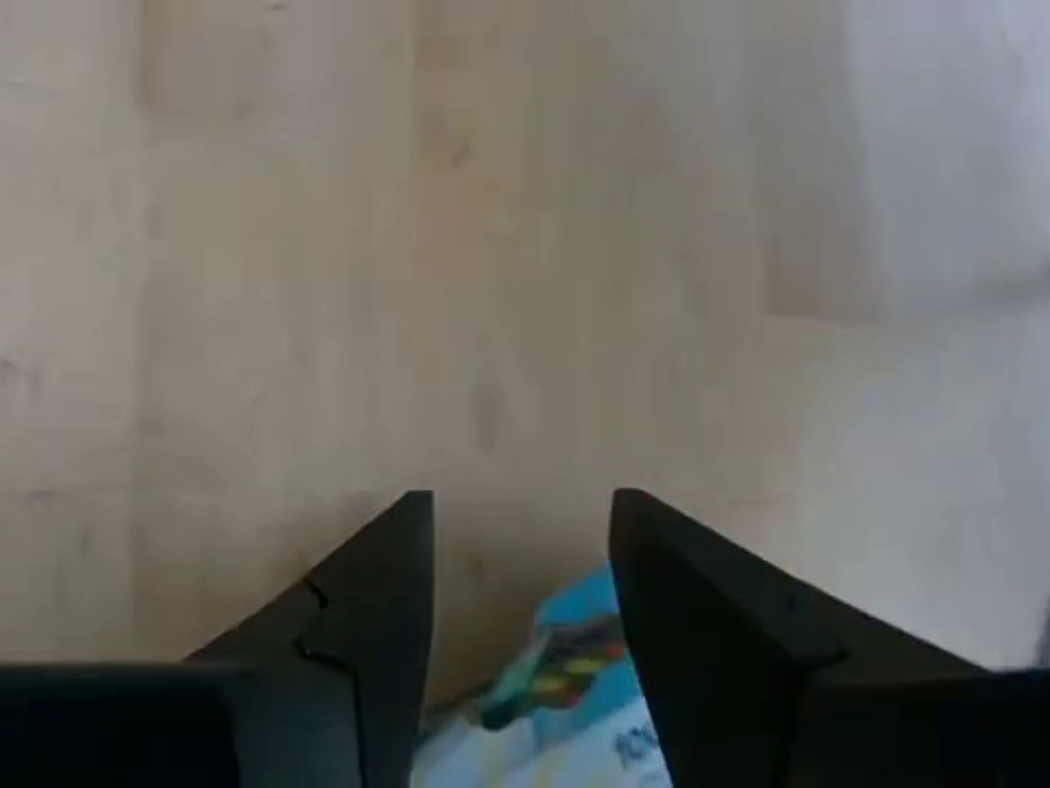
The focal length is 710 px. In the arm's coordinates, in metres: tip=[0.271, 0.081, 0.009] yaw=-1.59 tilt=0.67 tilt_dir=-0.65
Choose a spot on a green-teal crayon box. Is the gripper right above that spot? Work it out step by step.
Green-teal crayon box: at (563, 670)
Spot straight below the gripper: (468, 517)
Error right in the image ≈ 0.008 m
Error up in the image ≈ -0.024 m
Image right, in the arm's axes = (cos(yaw), sin(yaw)) = (cos(-1.59), sin(-1.59)) = (-0.019, -1.000)
Image up, in the arm's axes = (-sin(yaw), cos(yaw)) = (1.000, -0.019)
Move = error right × image right + error up × image up = 0.008 × (-0.019, -1.000) + (-0.024) × (1.000, -0.019) = (-0.024, -0.008) m
New position = tip + move = (0.271, 0.081) + (-0.024, -0.008) = (0.247, 0.073) m
Length of the move = √((-0.024)² + (-0.008)²) = 0.025 m
Lined up (within 0.02 m)? 0.025 ≥ 0.02, so no
